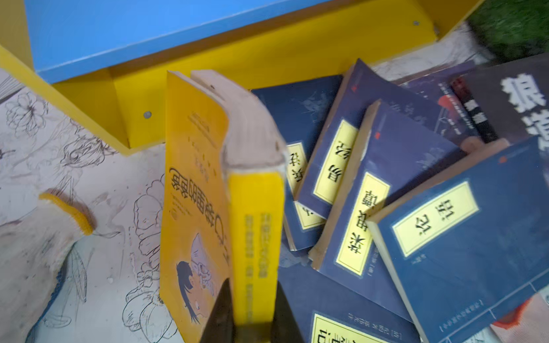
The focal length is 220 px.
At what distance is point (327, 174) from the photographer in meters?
0.249

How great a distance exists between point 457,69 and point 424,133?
144 mm

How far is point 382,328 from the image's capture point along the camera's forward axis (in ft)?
0.754

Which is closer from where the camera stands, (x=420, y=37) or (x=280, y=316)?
(x=280, y=316)

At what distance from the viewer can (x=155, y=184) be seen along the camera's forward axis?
0.851 ft

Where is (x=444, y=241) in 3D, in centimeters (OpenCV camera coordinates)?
(16.1, 6.2, 23.1)

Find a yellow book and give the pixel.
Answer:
[198,196]

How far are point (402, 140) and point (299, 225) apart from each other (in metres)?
0.142

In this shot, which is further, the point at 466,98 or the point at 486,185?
the point at 466,98

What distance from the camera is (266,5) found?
0.167 meters

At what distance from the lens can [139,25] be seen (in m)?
0.148

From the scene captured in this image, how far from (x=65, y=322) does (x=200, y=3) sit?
31.1 centimetres

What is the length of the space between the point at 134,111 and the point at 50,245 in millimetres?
167

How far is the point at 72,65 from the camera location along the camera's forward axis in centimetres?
13.8

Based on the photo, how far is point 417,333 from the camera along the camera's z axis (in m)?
0.235

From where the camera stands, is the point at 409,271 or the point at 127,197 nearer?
the point at 409,271

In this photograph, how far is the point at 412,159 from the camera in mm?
255

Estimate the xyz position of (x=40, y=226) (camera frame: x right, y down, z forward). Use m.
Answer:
(-0.257, 0.057, 0.221)
